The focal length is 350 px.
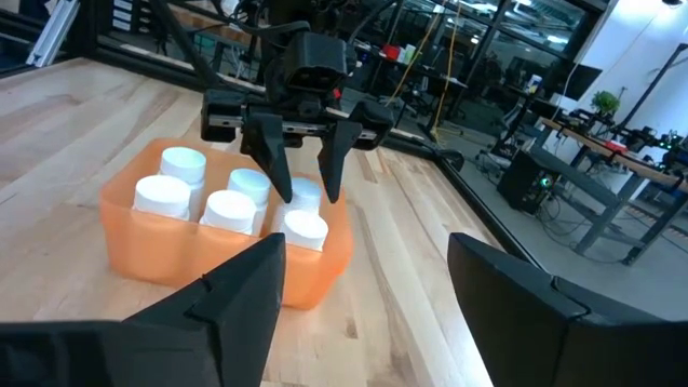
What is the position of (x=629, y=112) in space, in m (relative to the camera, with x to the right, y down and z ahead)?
(3.144, -0.887, 3.862)

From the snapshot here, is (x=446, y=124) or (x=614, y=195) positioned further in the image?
(x=446, y=124)

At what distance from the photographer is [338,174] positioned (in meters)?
0.303

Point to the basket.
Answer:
(215,264)

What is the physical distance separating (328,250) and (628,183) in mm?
3419

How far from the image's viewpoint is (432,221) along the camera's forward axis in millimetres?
531

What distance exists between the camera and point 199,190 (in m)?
0.288

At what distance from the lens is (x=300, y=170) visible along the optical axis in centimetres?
53.0

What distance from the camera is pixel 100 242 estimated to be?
0.280m

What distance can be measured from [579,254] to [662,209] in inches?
42.53

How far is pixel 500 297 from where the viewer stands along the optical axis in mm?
79

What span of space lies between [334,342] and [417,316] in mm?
98

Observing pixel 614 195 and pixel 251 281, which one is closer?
pixel 251 281

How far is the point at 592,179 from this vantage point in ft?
10.056

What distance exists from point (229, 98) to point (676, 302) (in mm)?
3642

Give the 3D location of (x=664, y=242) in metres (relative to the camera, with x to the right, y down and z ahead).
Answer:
(3.509, 0.537, 3.840)

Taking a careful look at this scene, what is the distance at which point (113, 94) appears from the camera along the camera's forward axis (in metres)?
0.531
